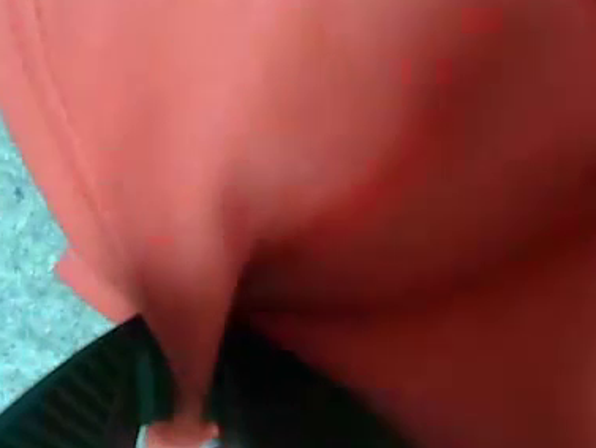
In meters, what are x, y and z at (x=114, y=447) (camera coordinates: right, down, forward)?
(-0.026, 0.031, 0.099)

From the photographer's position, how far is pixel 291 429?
3.97 inches

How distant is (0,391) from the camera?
169mm

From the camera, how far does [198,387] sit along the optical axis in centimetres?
12.9

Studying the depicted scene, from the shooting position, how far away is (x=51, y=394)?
10.3 centimetres

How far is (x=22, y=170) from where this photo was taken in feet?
0.488

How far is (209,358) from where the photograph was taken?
5.04 inches

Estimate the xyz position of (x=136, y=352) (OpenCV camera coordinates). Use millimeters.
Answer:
(-27, 22, 118)

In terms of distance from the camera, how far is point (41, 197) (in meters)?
0.151

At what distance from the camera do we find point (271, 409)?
10.6 cm
